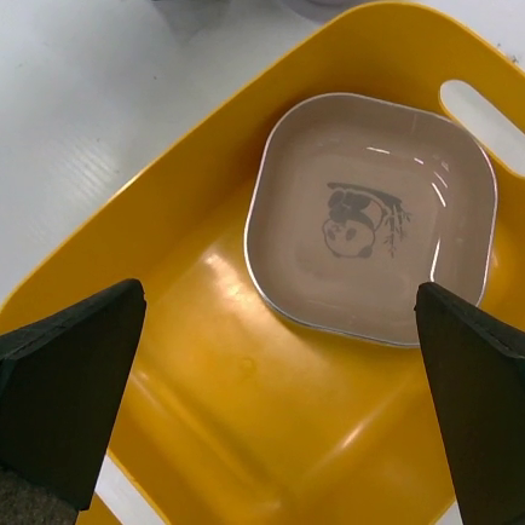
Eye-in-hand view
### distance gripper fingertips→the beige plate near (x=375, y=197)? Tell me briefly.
Around 177mm, I'd say.

